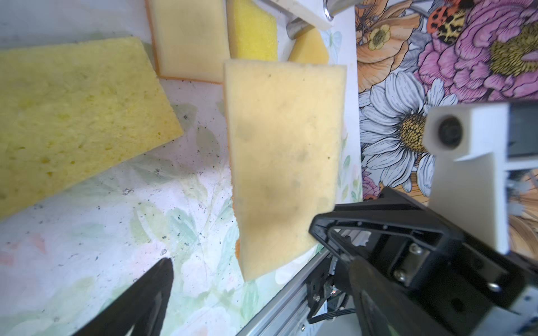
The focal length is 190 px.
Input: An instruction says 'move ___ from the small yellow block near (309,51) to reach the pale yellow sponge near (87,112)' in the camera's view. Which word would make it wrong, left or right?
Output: right
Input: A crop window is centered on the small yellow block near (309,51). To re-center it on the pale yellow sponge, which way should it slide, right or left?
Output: left
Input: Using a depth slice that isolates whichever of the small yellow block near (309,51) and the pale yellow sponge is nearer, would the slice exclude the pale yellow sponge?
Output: no
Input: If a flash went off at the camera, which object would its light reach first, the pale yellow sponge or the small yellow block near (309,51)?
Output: the pale yellow sponge
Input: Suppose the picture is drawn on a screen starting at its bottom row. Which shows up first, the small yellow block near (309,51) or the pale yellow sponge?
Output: the pale yellow sponge
